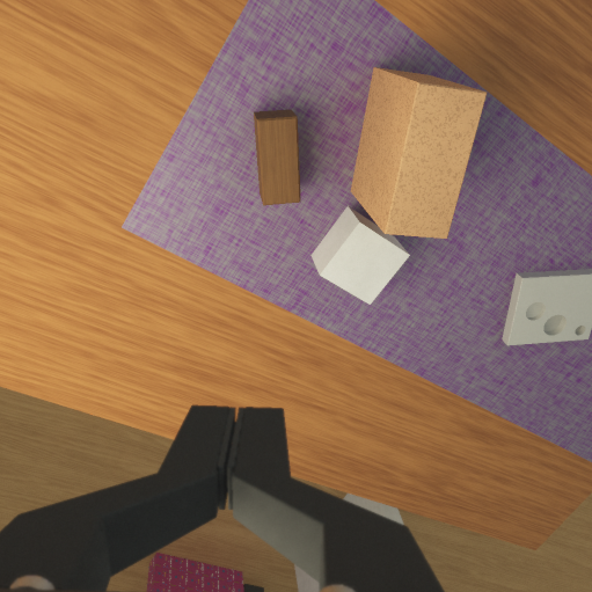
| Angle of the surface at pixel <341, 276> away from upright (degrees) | 90 |
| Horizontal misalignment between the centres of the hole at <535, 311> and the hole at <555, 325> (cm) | 3 |
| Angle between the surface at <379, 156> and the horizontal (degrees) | 90 |
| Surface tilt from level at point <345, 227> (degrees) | 90 |
